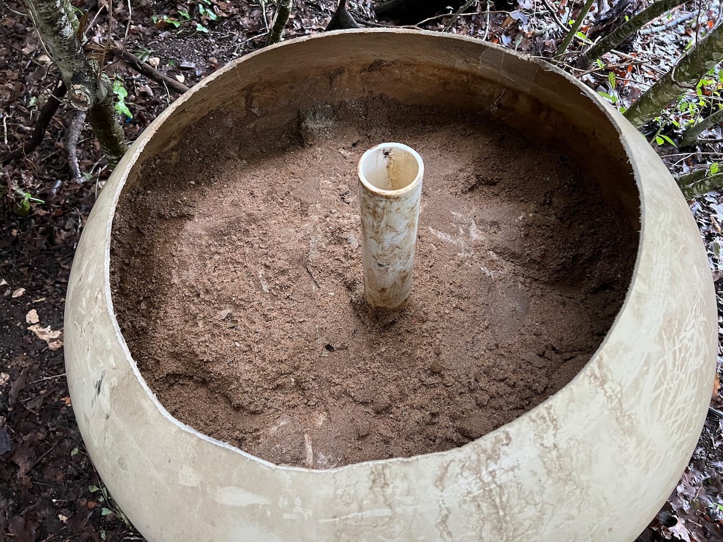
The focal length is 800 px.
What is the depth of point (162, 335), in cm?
85.4
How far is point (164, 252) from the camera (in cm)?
91.3
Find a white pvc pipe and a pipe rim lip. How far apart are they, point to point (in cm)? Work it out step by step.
White pvc pipe: pixel (389, 221), depth ≈ 69.3 cm
Pipe rim lip: pixel (398, 191), depth ≈ 66.7 cm
Difference across the image ≈ 2.5 cm
Depth difference = 69.3 - 66.7 = 2.6 cm
Total distance = √(difference across the image² + depth difference²) = √(2.5² + 2.6²) = 3.6 cm
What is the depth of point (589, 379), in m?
0.644
